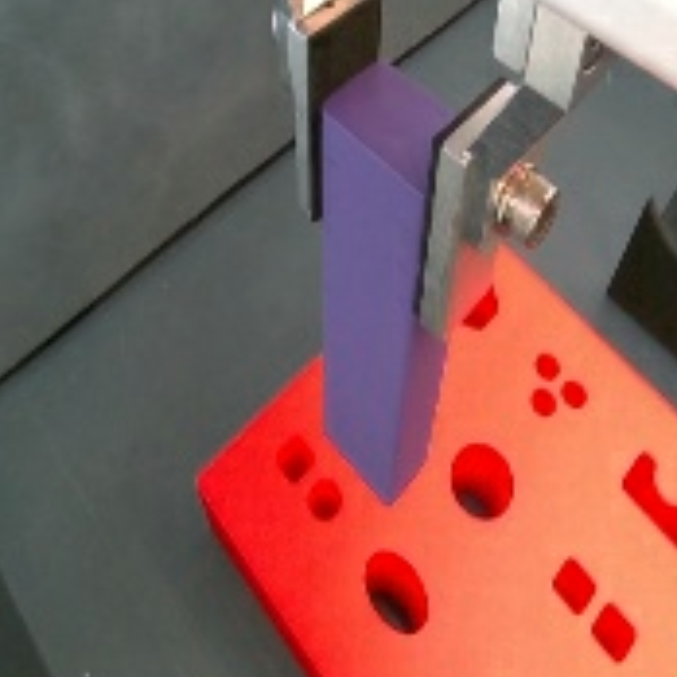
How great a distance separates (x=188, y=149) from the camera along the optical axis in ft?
1.524

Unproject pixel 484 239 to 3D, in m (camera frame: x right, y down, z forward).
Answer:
(0.030, -0.015, 0.124)

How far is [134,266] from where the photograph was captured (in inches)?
17.69

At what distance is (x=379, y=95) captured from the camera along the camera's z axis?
145 mm

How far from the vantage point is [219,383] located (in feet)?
1.365

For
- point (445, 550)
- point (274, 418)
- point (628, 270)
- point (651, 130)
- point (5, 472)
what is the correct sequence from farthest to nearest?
1. point (651, 130)
2. point (628, 270)
3. point (5, 472)
4. point (274, 418)
5. point (445, 550)

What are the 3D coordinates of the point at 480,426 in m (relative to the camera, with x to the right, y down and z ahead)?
(0.082, 0.038, 0.348)

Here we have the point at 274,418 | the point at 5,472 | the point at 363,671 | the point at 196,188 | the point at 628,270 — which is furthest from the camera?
the point at 196,188

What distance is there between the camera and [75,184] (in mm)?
426

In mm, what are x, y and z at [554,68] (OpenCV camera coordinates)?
(36, -34, 102)

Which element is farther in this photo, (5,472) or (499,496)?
(5,472)

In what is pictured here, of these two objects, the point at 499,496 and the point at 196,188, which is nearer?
the point at 499,496

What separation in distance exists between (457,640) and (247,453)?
0.133 metres

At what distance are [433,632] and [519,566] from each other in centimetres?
5.3

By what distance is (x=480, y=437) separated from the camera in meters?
0.345

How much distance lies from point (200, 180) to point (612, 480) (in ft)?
1.079

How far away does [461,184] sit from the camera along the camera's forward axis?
0.115 meters

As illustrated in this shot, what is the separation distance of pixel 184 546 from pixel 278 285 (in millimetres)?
158

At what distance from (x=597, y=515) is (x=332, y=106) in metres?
0.257

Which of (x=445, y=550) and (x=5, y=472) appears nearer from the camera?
(x=445, y=550)

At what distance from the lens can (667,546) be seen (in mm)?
318

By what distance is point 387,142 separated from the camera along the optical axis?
13.8 cm
